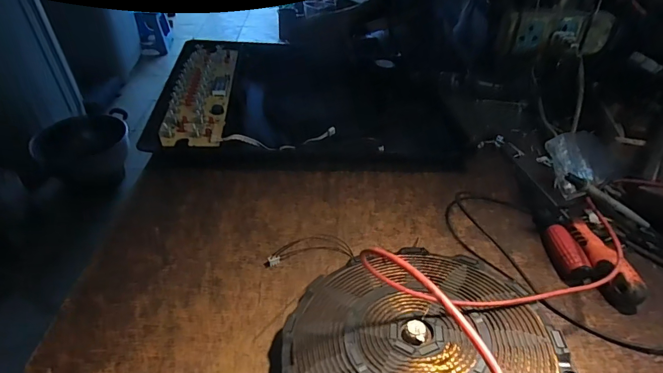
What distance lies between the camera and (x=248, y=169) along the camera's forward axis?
1.424ft

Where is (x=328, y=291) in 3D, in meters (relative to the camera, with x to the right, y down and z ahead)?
(-0.002, 0.083, 0.315)

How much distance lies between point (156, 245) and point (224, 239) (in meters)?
0.059

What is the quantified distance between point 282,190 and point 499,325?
244 mm

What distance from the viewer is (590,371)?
0.301 m

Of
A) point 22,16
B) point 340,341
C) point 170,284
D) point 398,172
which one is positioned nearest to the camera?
point 340,341

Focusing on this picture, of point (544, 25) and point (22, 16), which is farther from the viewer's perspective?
point (22, 16)

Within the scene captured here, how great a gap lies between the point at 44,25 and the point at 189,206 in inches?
62.13

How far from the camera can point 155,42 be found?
2495mm

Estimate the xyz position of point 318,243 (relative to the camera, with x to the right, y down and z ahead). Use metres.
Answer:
(-0.012, 0.054, 0.372)

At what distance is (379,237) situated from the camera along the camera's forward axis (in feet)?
1.259

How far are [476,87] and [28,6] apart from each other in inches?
63.31

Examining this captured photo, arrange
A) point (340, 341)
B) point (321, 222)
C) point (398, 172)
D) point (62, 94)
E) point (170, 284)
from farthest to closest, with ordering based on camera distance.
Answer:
point (62, 94)
point (398, 172)
point (321, 222)
point (170, 284)
point (340, 341)

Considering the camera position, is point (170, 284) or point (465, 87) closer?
point (170, 284)

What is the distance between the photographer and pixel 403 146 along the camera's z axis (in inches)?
19.08

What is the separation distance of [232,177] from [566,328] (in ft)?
1.114

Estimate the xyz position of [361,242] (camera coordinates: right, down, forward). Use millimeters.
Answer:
(29, 53, 377)

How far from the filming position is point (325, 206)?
410 mm

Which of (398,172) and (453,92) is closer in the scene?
(398,172)

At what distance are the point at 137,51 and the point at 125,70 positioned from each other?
0.244 meters

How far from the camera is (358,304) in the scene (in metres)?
0.300

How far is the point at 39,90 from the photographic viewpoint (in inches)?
56.82

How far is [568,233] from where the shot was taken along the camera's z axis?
38.3 centimetres
